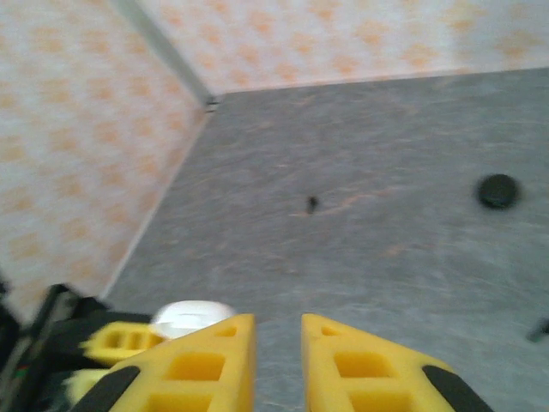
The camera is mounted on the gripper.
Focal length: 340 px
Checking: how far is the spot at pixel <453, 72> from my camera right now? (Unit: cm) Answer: 58.3 cm
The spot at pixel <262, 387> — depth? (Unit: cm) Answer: 45.9 cm
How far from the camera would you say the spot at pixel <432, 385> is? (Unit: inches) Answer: 2.2 in
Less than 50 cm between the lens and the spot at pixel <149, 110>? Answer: no
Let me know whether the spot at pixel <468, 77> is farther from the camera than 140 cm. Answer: no
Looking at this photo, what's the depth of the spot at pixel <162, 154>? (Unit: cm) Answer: 87.7 cm
